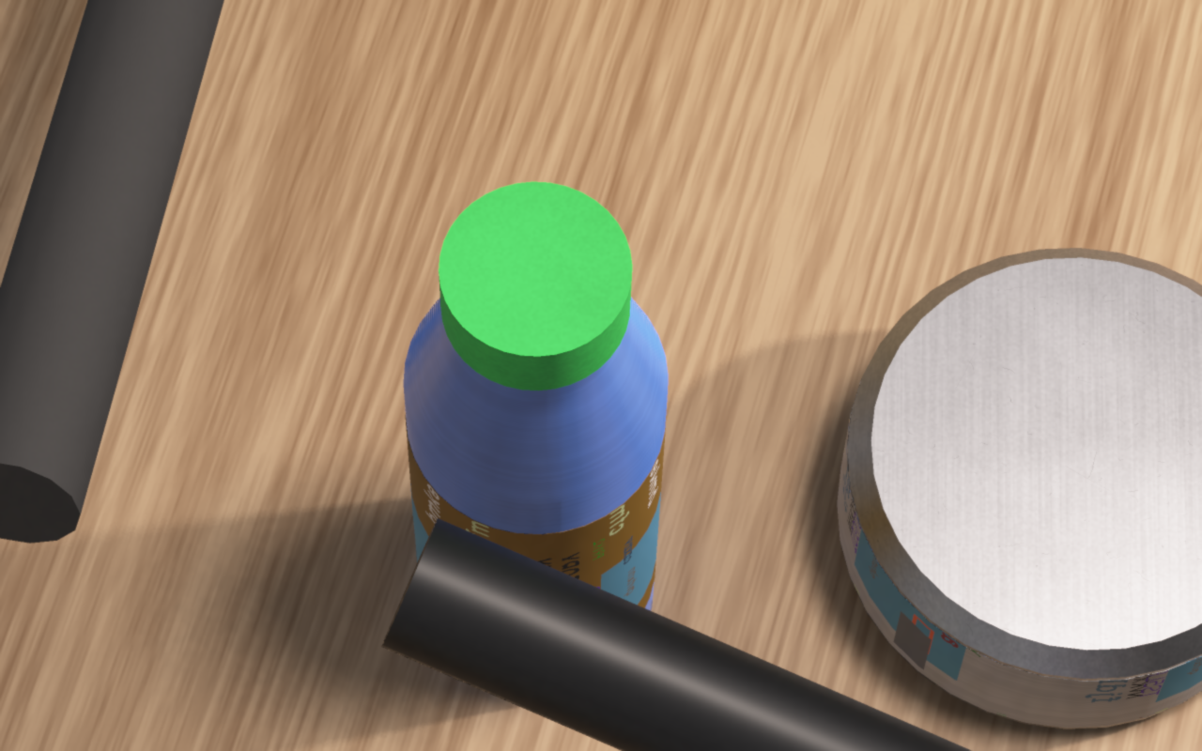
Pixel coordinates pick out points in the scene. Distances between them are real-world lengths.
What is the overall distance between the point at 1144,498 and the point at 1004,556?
28mm

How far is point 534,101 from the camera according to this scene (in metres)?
0.782

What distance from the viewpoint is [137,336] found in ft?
2.492

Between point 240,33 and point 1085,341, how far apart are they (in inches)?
7.20

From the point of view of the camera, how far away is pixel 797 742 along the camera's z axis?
60.8 cm

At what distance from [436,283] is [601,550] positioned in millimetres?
111

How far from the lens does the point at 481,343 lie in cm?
60.8

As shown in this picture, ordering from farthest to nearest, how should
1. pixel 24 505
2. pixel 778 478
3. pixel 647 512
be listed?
pixel 778 478 > pixel 647 512 > pixel 24 505

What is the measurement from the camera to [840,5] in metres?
0.792

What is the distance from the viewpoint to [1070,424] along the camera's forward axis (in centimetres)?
71.6

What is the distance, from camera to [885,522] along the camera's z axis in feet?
2.326

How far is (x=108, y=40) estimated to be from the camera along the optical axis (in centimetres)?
63.8

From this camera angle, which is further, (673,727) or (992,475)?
(992,475)

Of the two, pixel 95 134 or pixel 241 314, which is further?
pixel 241 314

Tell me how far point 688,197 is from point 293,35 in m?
0.086

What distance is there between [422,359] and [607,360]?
0.120 feet

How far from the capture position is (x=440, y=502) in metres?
0.660

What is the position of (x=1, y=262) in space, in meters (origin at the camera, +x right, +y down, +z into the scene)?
(-0.116, -0.022, 0.766)

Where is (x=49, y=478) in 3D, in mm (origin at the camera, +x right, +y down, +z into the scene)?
(-82, 15, 592)

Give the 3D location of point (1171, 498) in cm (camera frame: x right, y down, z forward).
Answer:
(10.2, 2.2, 71.1)

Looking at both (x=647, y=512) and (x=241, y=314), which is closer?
(x=647, y=512)

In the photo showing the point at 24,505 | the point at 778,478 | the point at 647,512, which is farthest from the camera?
the point at 778,478

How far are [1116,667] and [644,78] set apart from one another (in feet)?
0.530
